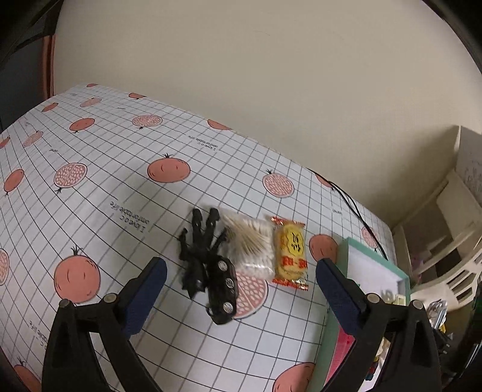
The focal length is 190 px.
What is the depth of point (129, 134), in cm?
30.6
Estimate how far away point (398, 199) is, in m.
0.418
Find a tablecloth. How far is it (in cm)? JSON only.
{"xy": [120, 187], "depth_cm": 23.2}
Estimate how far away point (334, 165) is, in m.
0.454
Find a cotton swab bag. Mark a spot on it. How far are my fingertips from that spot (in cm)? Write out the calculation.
Where the fingertips would meet: pixel (240, 255), depth ≈ 13.1 cm
Cotton swab bag: pixel (249, 244), depth ≈ 21.6 cm
Forward = object depth − fingertip depth = 21.6 − 13.1 = 8.5 cm
Right of the fingertips ≈ 1.1 cm
Down from the fingertips ≈ 0.9 cm
Distance = √(forward² + right² + down²) = √(8.5² + 1.1² + 0.9²) = 8.6 cm
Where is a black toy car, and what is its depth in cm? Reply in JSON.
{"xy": [221, 286], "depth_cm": 17.0}
